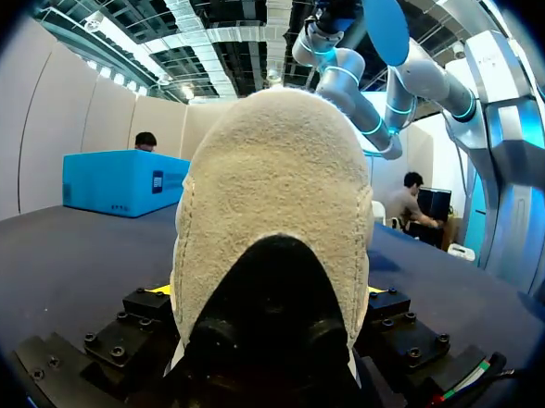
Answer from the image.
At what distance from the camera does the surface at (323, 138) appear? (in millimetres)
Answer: 61 millimetres or so.
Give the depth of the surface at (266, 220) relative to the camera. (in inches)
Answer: The depth is 2.2 inches.
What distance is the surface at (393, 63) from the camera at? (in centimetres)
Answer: Looks like 19.7 centimetres.
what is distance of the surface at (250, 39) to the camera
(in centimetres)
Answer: Its depth is about 338.7 centimetres.
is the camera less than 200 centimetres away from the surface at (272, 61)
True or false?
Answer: False.
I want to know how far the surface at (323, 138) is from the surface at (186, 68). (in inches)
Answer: Approximately 268.5 inches.
